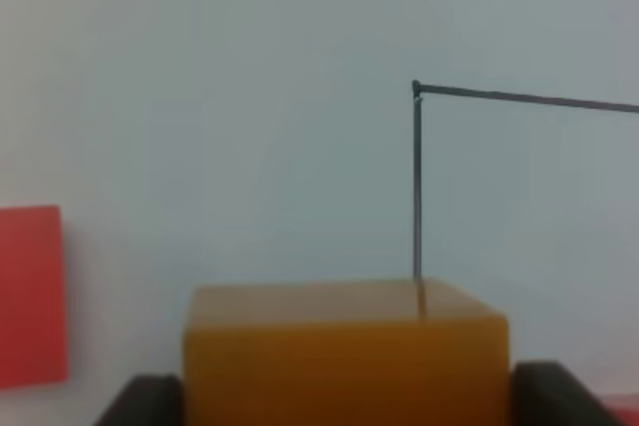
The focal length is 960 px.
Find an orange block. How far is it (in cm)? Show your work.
Location: (351, 403)
Opposite edges: (187, 421), (507, 416)
Size in pixels = sqrt((507 - 187)^2 + (421 - 416)^2) = 320 px
Real size: about 4.3 cm
Depth = focal length * real size / size in pixels = 960 * 4.3 / 320 = 12.9 cm
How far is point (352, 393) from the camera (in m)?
0.13
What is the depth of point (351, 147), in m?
0.29
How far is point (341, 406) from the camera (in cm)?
12.6
